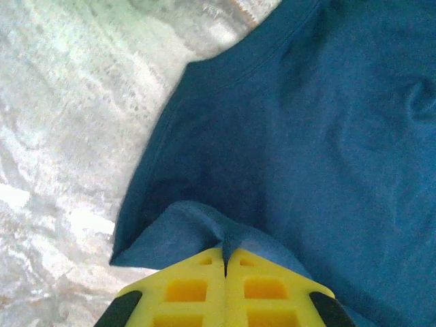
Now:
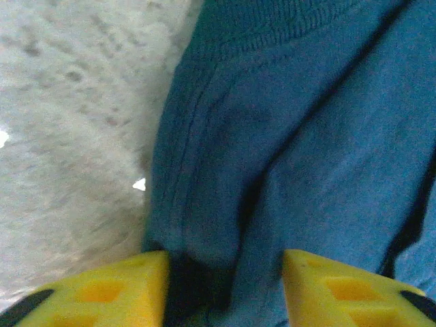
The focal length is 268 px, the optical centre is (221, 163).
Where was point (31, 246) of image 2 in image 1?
[119, 177]
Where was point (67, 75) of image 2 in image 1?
[143, 115]
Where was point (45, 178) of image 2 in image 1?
[130, 149]
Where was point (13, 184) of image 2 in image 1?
[120, 150]
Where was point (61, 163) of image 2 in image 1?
[136, 144]
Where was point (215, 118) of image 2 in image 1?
[188, 131]
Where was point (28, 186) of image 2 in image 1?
[124, 151]
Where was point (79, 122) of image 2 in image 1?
[144, 130]
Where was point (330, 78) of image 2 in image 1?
[230, 119]
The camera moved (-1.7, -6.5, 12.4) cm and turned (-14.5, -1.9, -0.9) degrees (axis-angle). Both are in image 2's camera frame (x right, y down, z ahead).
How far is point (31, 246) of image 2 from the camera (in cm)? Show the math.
In image 1: (119, 177)
Lens distortion: small
Corrected for the turn = (119, 177) rotated by (14.5, 1.9, 0.9) degrees = (128, 107)
Shift in y = 107 - 246 = -139 px
Pixels from centre = 107 - 163 = -56 px
Depth = (focal length * move down - pixels from centre * move ahead) / shift = (268 * (-6.5) - (-56) * 12.4) / (-139) = (-1742 - (-694.4)) / (-139) = -1047.6 / (-139) = 7.5 cm
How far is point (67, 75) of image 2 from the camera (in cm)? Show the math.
In image 1: (143, 115)
Lens distortion: small
Corrected for the turn = (143, 115) rotated by (14.5, 1.9, 0.9) degrees = (148, 40)
Shift in x = 148 - 67 = 81 px
Pixels from centre = 148 - 221 = -73 px
Depth = (focal length * move right - pixels from centre * move ahead) / shift = (268 * (-1.7) - (-73) * 12.4) / 81 = (-455.6 - (-905.2)) / 81 = 449.6 / 81 = 5.6 cm
